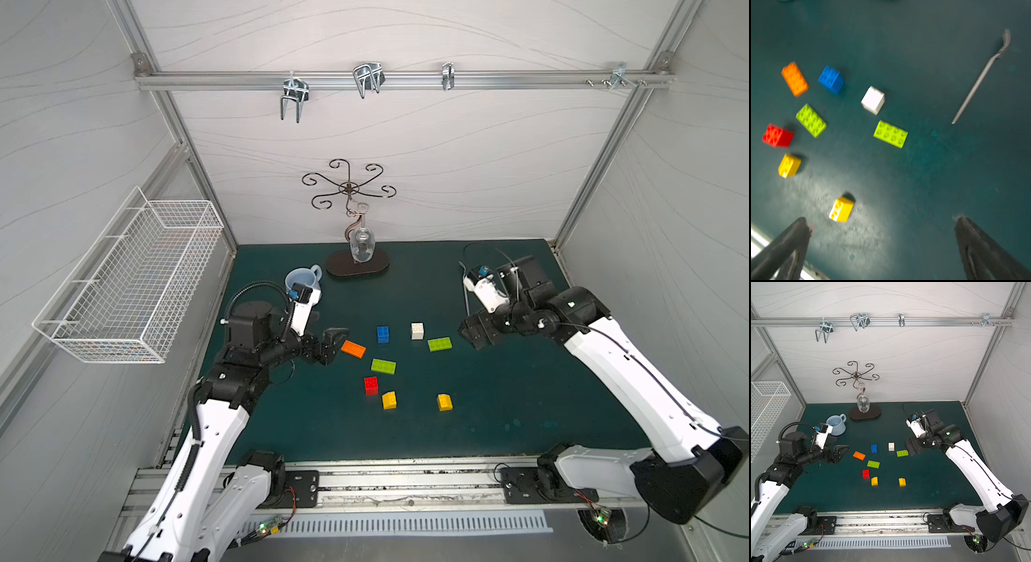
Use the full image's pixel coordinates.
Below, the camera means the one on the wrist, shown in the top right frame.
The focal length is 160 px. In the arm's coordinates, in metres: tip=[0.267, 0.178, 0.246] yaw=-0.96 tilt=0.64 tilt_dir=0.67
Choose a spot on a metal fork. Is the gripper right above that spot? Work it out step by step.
Metal fork: at (983, 73)
Going straight down, the gripper lands at: (884, 186)
Offset right in the image ~ 0.216 m
Offset up in the image ~ 0.225 m
Image right, in the arm's axes = (cos(yaw), sin(yaw)) = (cos(-0.96), sin(-0.96)) = (0.574, -0.819)
Image up, in the arm's axes = (-sin(yaw), cos(yaw)) = (0.819, 0.574)
Move = offset right * image right + offset up * image up = 0.216 * (0.574, -0.819) + 0.225 * (0.819, 0.574) = (0.308, -0.048) m
Target = tip + move = (0.267, 0.178) + (0.308, -0.048) = (0.575, 0.130) m
Distance to move = sqrt(0.308**2 + (-0.048)**2) = 0.312 m
Lined up (within 0.02 m)? 0.312 >= 0.02, so no
